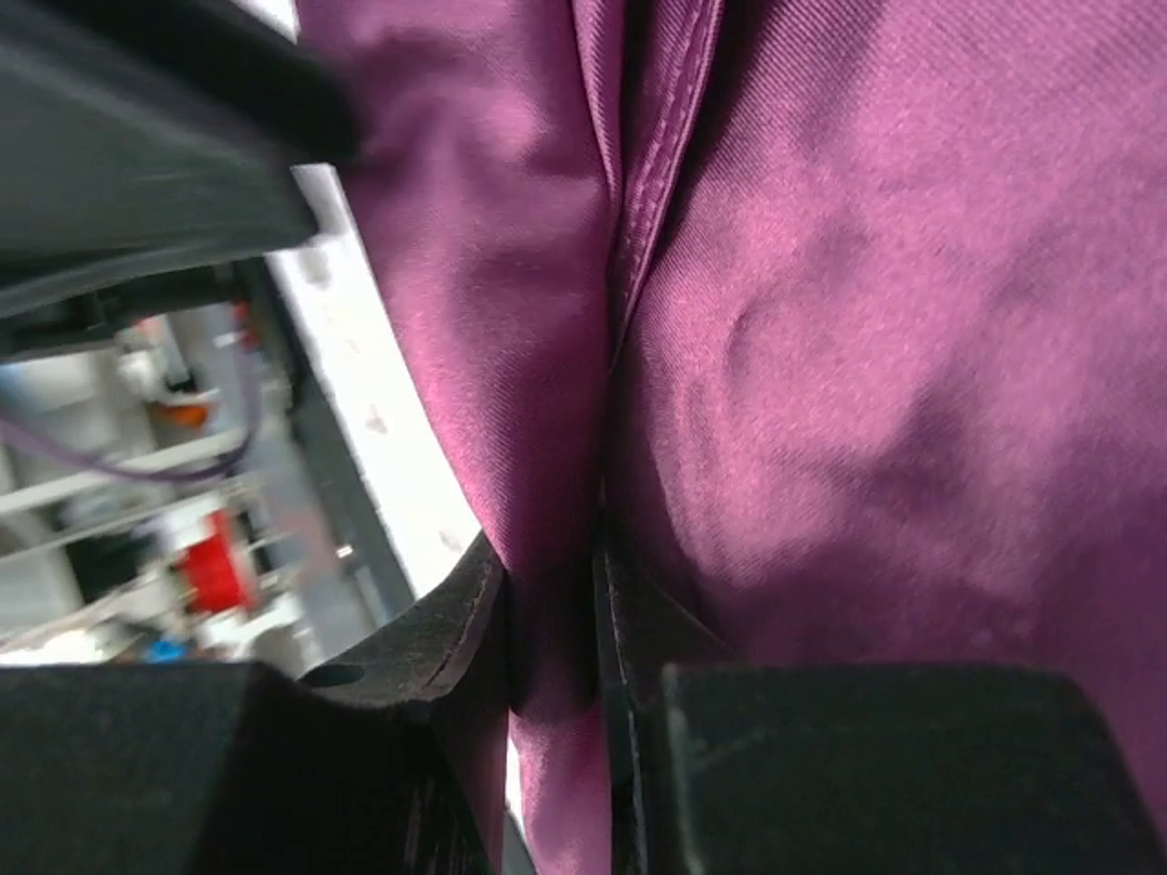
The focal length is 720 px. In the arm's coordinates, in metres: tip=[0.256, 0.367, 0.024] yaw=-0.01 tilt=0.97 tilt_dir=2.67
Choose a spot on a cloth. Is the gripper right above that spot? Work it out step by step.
Cloth: at (792, 277)
Going straight down, the gripper lands at: (569, 531)
Gap right in the picture ≈ 0.045 m
Gap up in the picture ≈ 0.063 m
Picture right, in the arm's axes = (cos(yaw), sin(yaw)) = (cos(-0.01), sin(-0.01)) = (1.000, -0.010)
Picture up, in the arm's axes = (-sin(yaw), cos(yaw)) = (0.010, 1.000)
Move = gap right * picture right + gap up * picture up = 0.045 * (1.000, -0.010) + 0.063 * (0.010, 1.000) = (0.046, 0.063) m
Target = tip + move = (0.256, 0.367) + (0.046, 0.063) = (0.302, 0.430) m
Distance to move = sqrt(0.046^2 + 0.063^2) = 0.078 m
Lined up (within 0.02 m)? 0.078 >= 0.02, so no
